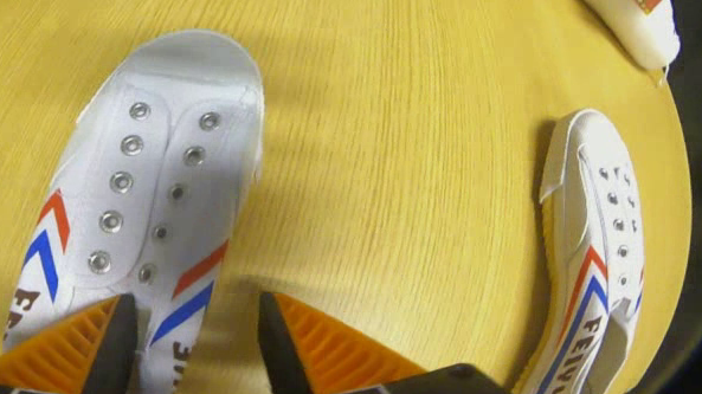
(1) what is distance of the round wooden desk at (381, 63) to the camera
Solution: ~23.7 cm
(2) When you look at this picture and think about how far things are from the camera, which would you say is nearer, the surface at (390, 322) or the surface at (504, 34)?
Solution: The surface at (390, 322)
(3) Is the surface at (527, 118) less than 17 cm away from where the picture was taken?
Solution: No
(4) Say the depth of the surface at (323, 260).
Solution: ~18.8 cm
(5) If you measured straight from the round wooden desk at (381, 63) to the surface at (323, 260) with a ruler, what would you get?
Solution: ~14.4 cm
